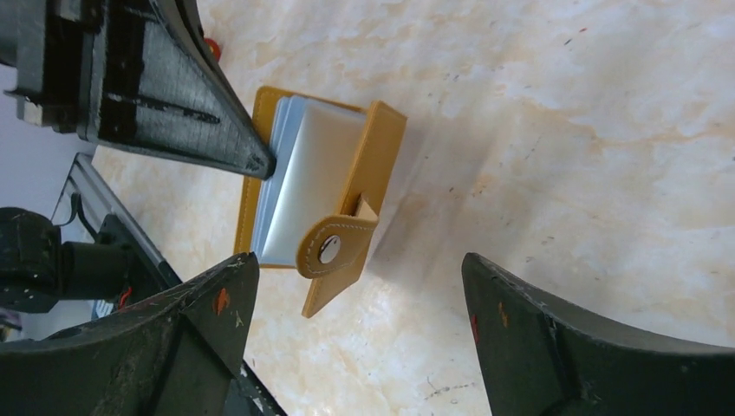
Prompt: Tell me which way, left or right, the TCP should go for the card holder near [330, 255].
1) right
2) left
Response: 2) left

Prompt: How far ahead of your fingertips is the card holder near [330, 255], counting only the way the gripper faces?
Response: 7 millimetres

